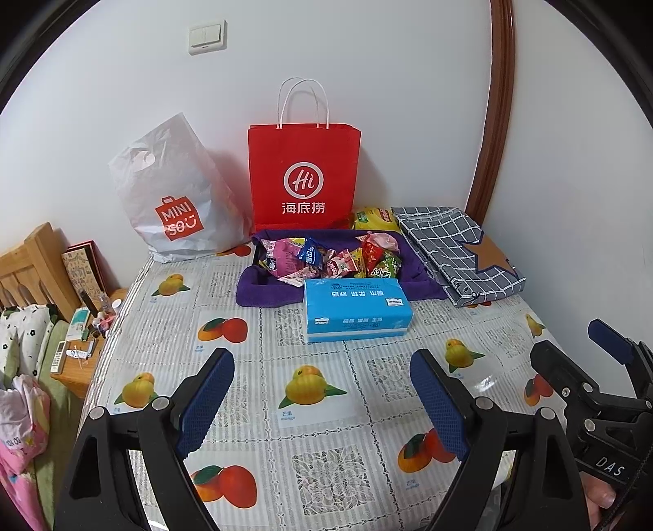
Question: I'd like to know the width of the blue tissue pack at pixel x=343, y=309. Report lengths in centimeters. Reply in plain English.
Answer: To grasp the blue tissue pack at pixel x=343, y=309, the gripper must open about 9.2cm.

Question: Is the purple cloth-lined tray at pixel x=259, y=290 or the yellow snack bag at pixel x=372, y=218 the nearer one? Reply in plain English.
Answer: The nearer to the camera, of the purple cloth-lined tray at pixel x=259, y=290 and the yellow snack bag at pixel x=372, y=218, is the purple cloth-lined tray.

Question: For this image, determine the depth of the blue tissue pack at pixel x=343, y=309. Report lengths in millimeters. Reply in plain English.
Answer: The camera sees the blue tissue pack at pixel x=343, y=309 at a depth of 346mm.

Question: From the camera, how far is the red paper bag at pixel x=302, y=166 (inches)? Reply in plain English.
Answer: The distance between the lens and the red paper bag at pixel x=302, y=166 is 18.9in.

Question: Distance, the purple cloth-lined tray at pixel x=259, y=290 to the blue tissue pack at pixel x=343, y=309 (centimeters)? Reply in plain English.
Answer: Taking depth into account, the purple cloth-lined tray at pixel x=259, y=290 and the blue tissue pack at pixel x=343, y=309 are 14.7cm apart.

